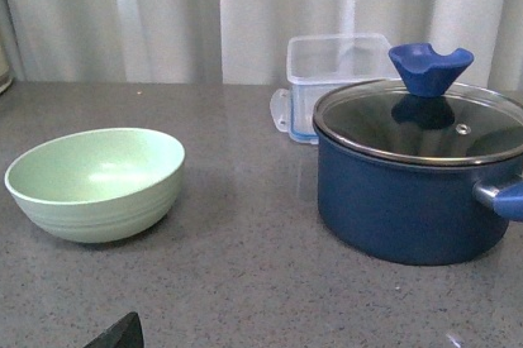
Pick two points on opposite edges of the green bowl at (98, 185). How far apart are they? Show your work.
Physical size ≈ 12.5 cm
Edge pixels: (5, 185), (181, 185)
Size in the image = 181 − 5 = 176 px
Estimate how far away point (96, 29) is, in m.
0.761
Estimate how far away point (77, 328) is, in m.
0.319
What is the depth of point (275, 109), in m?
0.637
